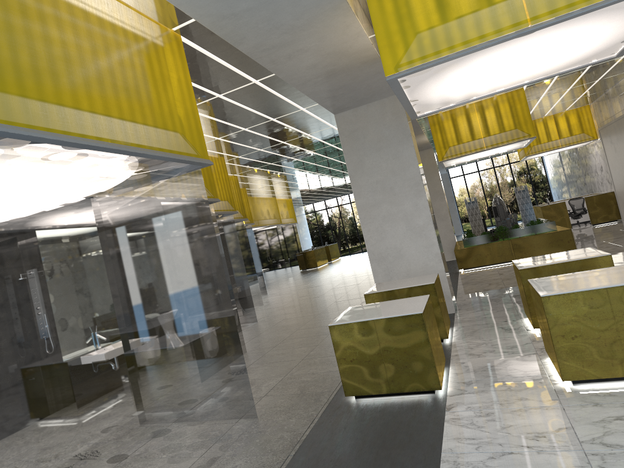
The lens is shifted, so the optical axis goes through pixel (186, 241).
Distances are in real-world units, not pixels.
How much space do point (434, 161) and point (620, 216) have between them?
966 cm

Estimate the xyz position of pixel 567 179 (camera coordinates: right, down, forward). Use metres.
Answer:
(26.28, -4.30, 35.81)

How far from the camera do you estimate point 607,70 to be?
59.3 ft

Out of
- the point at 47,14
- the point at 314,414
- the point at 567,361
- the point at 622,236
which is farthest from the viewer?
the point at 622,236

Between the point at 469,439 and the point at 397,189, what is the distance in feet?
26.8

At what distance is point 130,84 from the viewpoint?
6383mm

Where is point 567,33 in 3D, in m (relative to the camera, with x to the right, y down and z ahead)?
(4.57, -2.49, 6.21)

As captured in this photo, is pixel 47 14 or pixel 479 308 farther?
pixel 479 308

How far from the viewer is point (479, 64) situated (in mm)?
6700

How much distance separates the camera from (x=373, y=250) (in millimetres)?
12965

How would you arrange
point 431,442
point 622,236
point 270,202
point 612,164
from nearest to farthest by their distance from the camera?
point 431,442 → point 622,236 → point 612,164 → point 270,202

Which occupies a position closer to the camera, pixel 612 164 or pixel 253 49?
pixel 253 49

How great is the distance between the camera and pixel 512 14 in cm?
576

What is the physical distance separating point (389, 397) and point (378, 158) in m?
7.14

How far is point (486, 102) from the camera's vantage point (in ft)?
60.2

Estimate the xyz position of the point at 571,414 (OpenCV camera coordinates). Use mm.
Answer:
(4112, 1839, 5555)

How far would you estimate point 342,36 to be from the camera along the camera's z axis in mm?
8032

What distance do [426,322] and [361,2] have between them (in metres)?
5.05

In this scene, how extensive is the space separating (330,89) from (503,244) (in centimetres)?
1197

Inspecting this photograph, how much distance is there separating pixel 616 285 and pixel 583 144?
26.8m

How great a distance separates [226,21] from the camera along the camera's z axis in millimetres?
6639

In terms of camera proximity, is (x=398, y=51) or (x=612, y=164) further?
(x=612, y=164)

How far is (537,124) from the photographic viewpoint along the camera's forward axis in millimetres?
26661
